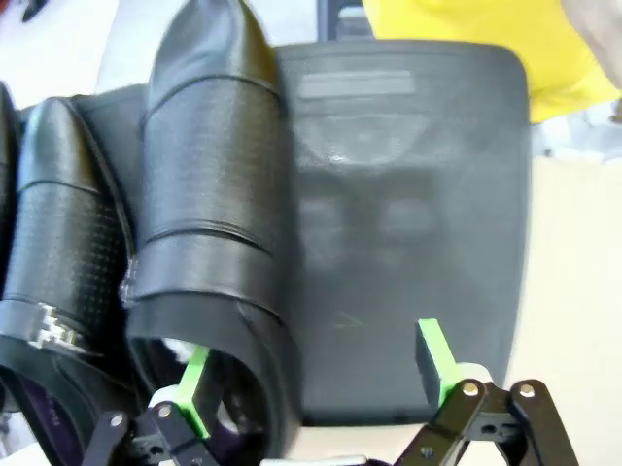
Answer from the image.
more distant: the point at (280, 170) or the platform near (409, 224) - the platform near (409, 224)
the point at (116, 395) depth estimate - 7.0 in
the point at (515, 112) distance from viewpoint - 6.9 in
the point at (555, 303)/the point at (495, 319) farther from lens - the point at (555, 303)
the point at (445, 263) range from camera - 8.0 in
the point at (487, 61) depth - 6.7 in
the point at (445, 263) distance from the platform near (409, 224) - 1.3 in
